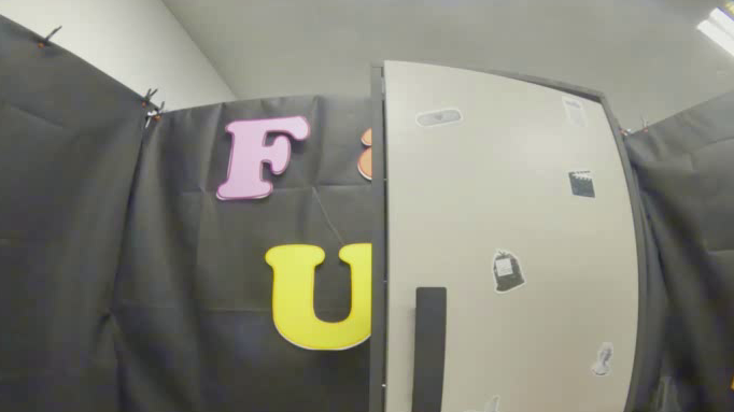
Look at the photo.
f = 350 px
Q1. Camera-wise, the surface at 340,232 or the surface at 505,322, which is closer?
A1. the surface at 505,322

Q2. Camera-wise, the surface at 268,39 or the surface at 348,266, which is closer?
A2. the surface at 348,266

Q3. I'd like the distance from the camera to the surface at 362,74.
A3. 2.23 m

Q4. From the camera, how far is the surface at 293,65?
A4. 2.17 m

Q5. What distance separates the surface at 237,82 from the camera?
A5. 2.32 m

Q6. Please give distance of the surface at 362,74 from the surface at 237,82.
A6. 0.92 m

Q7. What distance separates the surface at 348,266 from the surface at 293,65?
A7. 1.92 m

